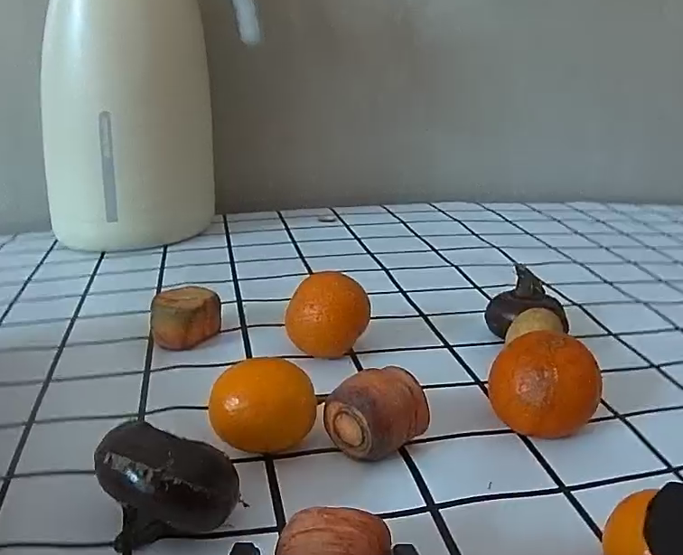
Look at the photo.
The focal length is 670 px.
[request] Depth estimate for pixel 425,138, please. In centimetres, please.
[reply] 61.5 centimetres
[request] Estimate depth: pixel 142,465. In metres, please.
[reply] 0.166 metres
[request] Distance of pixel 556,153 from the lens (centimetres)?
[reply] 64.3 centimetres
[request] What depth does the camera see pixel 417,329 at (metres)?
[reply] 0.333 metres
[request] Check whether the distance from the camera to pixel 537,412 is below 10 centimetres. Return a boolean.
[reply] false
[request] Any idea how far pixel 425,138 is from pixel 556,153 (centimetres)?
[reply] 13.8 centimetres
